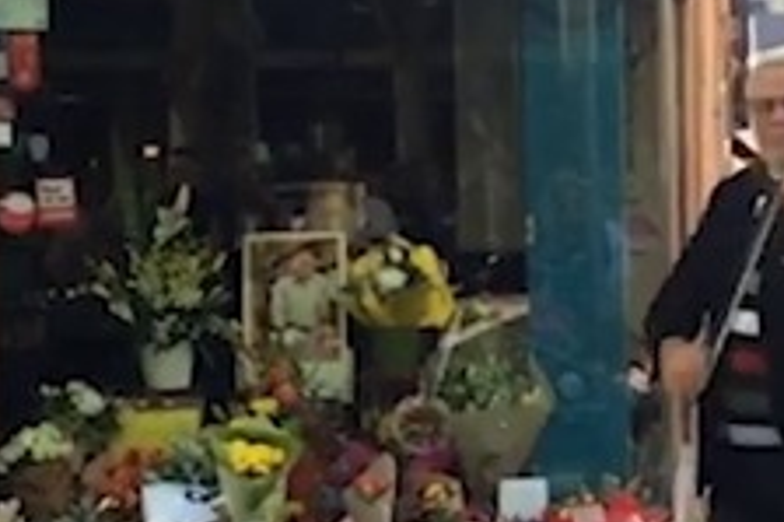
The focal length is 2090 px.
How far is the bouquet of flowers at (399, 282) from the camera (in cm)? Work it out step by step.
Endpoints: (344, 290), (454, 290)
Actual size ~ 30.7 cm
Apparent size = 454 - 344 = 110 px
Distance from the camera = focal length * actual size / apparent size = 2090 * 30.7 / 110 = 583.3 cm
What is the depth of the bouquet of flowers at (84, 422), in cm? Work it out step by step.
Endpoints: (39, 418), (118, 418)
Actual size ~ 21.6 cm
Apparent size = 118 - 39 = 79 px
Distance from the camera = focal length * actual size / apparent size = 2090 * 21.6 / 79 = 571.4 cm
